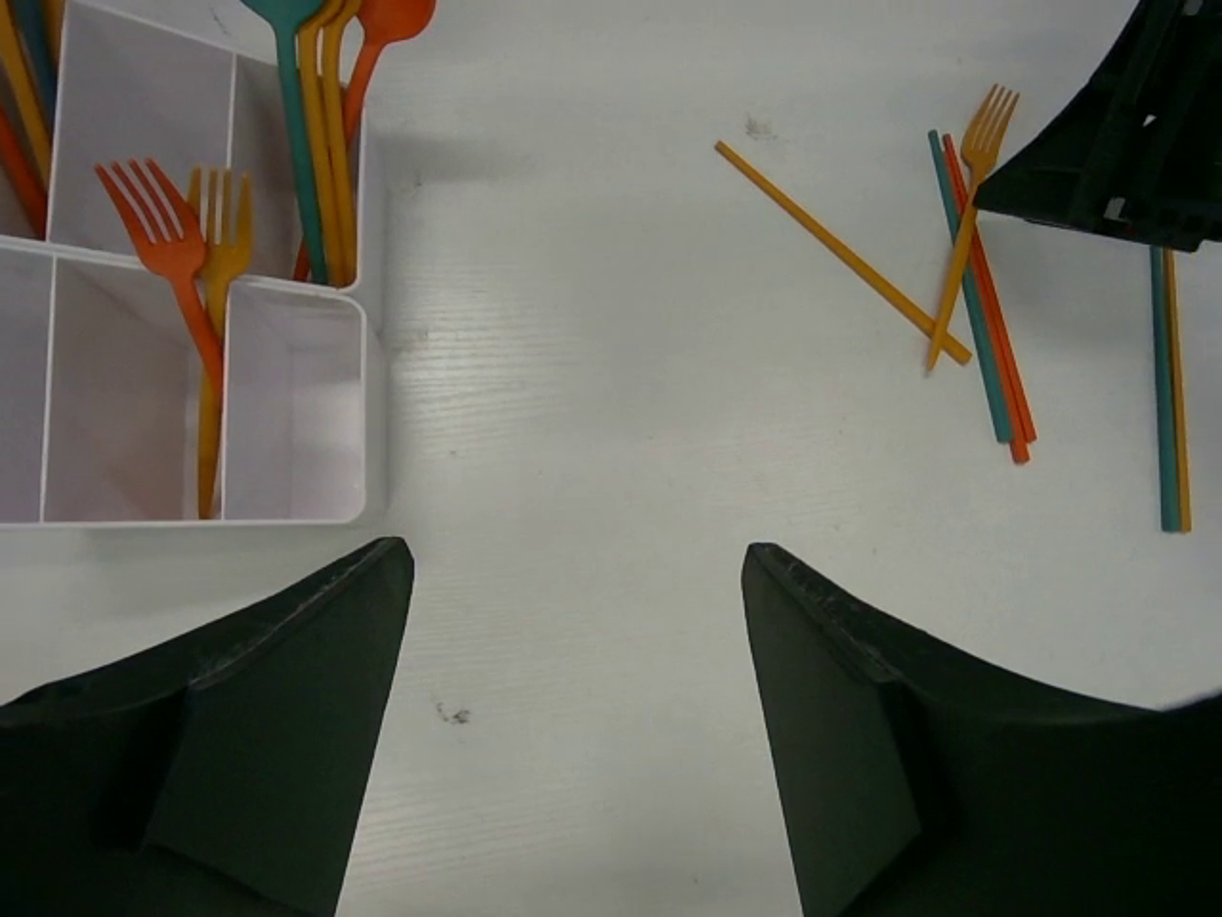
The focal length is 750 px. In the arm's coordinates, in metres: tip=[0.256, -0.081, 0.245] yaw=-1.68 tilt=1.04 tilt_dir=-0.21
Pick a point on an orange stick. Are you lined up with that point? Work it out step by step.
Orange stick: at (1020, 411)
Spot straight below the gripper: (518, 573)
Offset right in the image ≈ 0.280 m
Offset up in the image ≈ 0.092 m
Image right, in the arm's axes = (cos(yaw), sin(yaw)) = (cos(-1.68), sin(-1.68)) = (-0.109, -0.994)
Image up, in the arm's axes = (-sin(yaw), cos(yaw)) = (0.994, -0.109)
Move = offset right × image right + offset up × image up = 0.280 × (-0.109, -0.994) + 0.092 × (0.994, -0.109) = (0.061, -0.288) m
Target = tip + move = (0.256, -0.081) + (0.061, -0.288) = (0.317, -0.369) m
Length of the move = √(0.061² + (-0.288)²) = 0.294 m
Lined up (within 0.02 m)? 0.294 ≥ 0.02, so no
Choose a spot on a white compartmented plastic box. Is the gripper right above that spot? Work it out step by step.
White compartmented plastic box: at (100, 367)
Spot straight below the gripper: (518, 573)
Offset right in the image ≈ -0.162 m
Offset up in the image ≈ 0.074 m
Image right, in the arm's axes = (cos(yaw), sin(yaw)) = (cos(-1.68), sin(-1.68)) = (-0.109, -0.994)
Image up, in the arm's axes = (-sin(yaw), cos(yaw)) = (0.994, -0.109)
Move = offset right × image right + offset up × image up = -0.162 × (-0.109, -0.994) + 0.074 × (0.994, -0.109) = (0.091, 0.153) m
Target = tip + move = (0.256, -0.081) + (0.091, 0.153) = (0.347, 0.072) m
Length of the move = √(0.091² + 0.153²) = 0.178 m
Lined up (within 0.02 m)? 0.178 ≥ 0.02, so no
